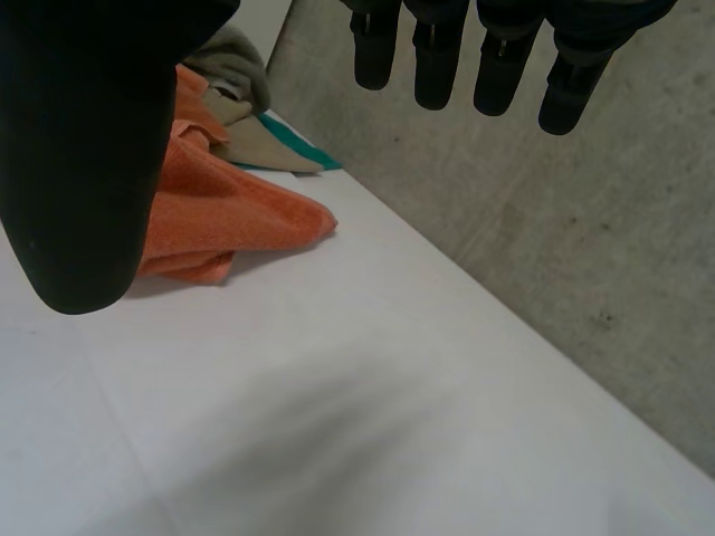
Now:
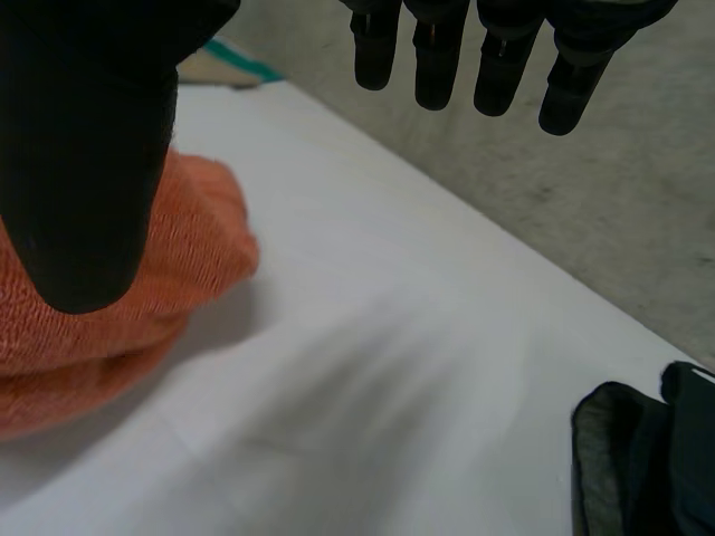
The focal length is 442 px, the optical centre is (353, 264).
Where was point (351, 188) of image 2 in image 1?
[409, 295]
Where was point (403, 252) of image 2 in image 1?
[466, 379]
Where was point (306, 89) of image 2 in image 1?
[363, 180]
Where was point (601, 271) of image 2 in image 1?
[668, 416]
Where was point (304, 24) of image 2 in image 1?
[370, 120]
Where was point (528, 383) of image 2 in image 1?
out of view
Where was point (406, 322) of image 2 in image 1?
[475, 473]
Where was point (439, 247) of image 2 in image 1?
[500, 373]
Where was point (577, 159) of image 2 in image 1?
[646, 291]
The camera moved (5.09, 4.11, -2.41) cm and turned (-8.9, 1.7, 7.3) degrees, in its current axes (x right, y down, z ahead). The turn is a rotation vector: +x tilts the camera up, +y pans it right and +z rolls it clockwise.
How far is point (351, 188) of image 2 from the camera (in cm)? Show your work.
In image 1: (409, 295)
Lens distortion: small
Corrected for the turn = (409, 295) rotated by (8.9, -1.7, -7.3) degrees = (395, 220)
Shift in x = 395 - 351 = 44 px
Pixels from centre = 395 - 353 = 42 px
Depth = (focal length * move right - pixels from centre * move ahead) / shift = (442 * 5.09 - 42 * (-2.41)) / 44 = (2249.78 - (-101.22)) / 44 = 2351 / 44 = 53.4 cm
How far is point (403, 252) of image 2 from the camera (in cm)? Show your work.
In image 1: (466, 379)
Lens distortion: small
Corrected for the turn = (466, 379) rotated by (8.9, -1.7, -7.3) degrees = (458, 294)
Shift in x = 458 - 403 = 55 px
Pixels from centre = 458 - 353 = 105 px
Depth = (focal length * move right - pixels from centre * move ahead) / shift = (442 * 5.09 - 105 * (-2.41)) / 55 = (2249.78 - (-253.05)) / 55 = 2502.83 / 55 = 45.5 cm
